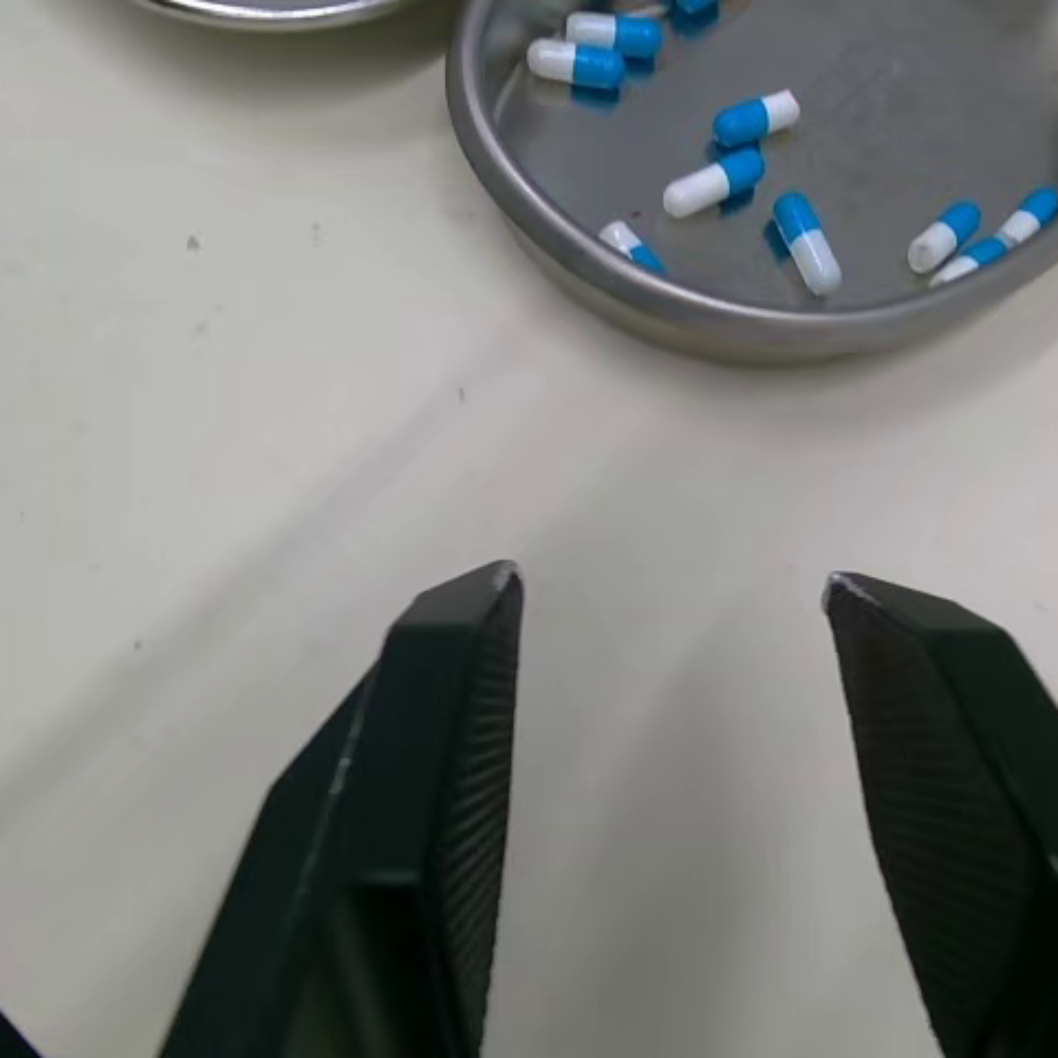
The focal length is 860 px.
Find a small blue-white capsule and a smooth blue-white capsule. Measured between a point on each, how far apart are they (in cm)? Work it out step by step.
Small blue-white capsule: at (558, 60), depth: about 18.0 cm
Smooth blue-white capsule: at (746, 122), depth: about 18.0 cm
Gap across the image: about 4.2 cm
Depth gap = 18.0 - 18.0 = 0.0 cm
Straight-line distance = sqrt(gap across the image^2 + depth gap^2) = sqrt(4.2^2 + 0.0^2) = 4.2 cm
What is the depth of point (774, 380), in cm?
17.0
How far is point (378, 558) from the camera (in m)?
0.152
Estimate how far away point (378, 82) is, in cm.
18.2
